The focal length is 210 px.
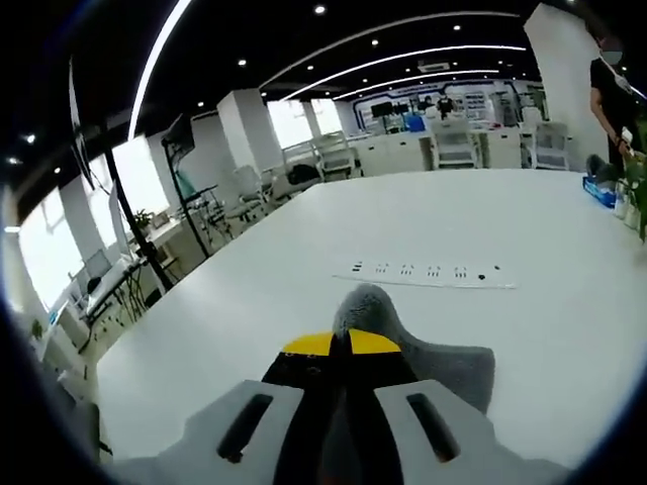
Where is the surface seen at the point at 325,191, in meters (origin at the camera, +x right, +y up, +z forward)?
(-0.040, 0.181, 0.859)

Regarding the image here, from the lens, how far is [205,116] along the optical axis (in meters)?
3.81

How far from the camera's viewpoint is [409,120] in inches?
109.26

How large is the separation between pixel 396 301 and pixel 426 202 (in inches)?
13.09

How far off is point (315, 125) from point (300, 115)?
54.1 centimetres

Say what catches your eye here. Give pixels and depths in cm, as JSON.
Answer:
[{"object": "white power strip", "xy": [424, 272], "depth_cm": 29.7}]

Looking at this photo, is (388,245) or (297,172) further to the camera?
(297,172)

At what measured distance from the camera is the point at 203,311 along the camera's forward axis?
1.148 ft

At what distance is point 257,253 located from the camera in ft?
1.71

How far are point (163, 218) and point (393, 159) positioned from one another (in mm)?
3072

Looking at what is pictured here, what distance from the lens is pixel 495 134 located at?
1.62 m

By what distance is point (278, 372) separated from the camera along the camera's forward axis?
0.07 metres

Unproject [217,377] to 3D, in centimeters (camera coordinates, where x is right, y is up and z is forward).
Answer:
(-15.6, -18.9, 20.9)

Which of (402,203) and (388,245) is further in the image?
(402,203)

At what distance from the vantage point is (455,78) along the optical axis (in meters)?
4.21

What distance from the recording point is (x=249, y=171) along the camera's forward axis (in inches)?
122.78

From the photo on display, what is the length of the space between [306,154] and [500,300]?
297.8cm
